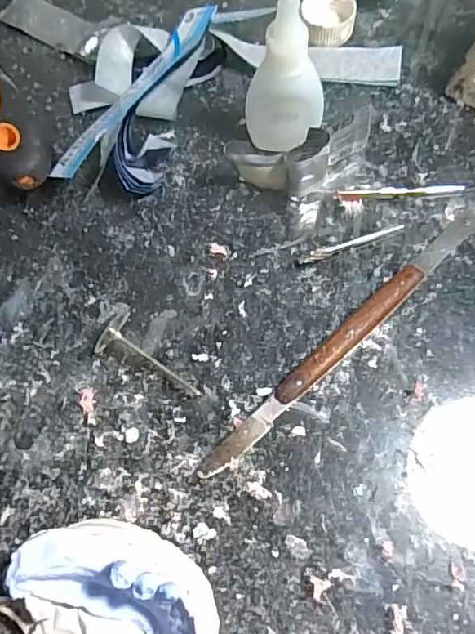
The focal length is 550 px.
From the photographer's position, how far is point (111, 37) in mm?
287

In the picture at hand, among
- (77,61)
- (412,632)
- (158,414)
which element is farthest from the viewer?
(77,61)

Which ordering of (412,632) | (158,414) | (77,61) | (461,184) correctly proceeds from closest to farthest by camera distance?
(412,632), (158,414), (461,184), (77,61)

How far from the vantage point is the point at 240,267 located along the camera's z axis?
251mm

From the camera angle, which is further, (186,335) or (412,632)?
(186,335)

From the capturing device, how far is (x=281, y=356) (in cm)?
23.4

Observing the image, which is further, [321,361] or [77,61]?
[77,61]

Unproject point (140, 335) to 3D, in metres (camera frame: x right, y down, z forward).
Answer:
(-0.042, 0.008, 0.240)

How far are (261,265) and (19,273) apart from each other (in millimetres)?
113

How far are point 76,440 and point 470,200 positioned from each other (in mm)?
207

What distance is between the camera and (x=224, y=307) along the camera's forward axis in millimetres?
244

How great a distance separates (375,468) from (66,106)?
0.24 m

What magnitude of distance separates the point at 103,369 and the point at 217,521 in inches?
3.11

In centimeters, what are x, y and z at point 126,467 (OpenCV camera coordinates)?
(-4.4, 6.0, 21.8)

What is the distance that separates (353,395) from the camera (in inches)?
8.89

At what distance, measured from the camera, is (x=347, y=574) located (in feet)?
0.65

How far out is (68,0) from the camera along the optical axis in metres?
0.32

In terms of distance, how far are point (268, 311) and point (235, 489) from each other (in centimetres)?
7.7

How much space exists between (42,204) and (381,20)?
0.690 ft

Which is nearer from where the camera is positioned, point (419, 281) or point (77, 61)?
point (419, 281)

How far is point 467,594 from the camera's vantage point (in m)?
0.20

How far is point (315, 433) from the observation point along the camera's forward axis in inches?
8.67

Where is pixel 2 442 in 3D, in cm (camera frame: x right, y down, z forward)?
(-9.6, 5.1, 22.4)
